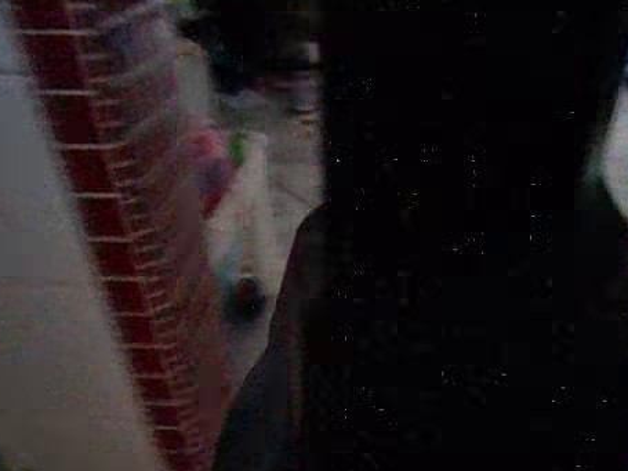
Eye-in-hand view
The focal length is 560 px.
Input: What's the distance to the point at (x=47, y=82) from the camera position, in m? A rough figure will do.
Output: About 0.47 metres.
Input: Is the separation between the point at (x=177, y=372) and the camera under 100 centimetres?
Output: Yes.
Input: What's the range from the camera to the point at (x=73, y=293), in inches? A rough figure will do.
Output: About 24 inches.
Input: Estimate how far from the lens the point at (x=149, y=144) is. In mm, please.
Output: About 568 millimetres.
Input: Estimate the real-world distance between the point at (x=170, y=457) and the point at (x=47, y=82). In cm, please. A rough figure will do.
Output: About 50 centimetres.
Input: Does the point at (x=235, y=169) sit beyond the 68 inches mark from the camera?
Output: No.
